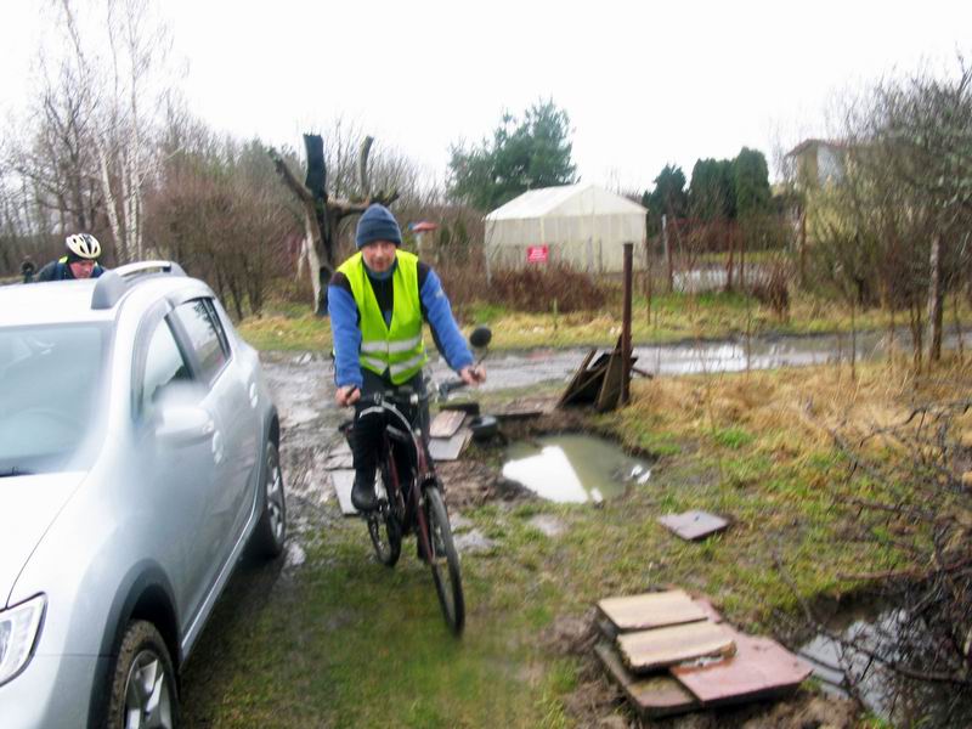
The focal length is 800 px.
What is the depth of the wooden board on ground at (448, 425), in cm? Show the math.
Edges: (430, 423), (463, 423)
True span ≈ 30.7 cm
Span in the image = 463 - 430 = 33 px
Distance = focal length * true span / span in the image = 800 * 30.7 / 33 = 744.2 cm
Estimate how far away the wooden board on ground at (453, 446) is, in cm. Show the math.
Edges: (429, 450), (472, 436)
True span ≈ 39.2 cm
Span in the image = sqrt((472 - 429)^2 + (450 - 436)^2) = 45 px
Distance = focal length * true span / span in the image = 800 * 39.2 / 45 = 696.9 cm
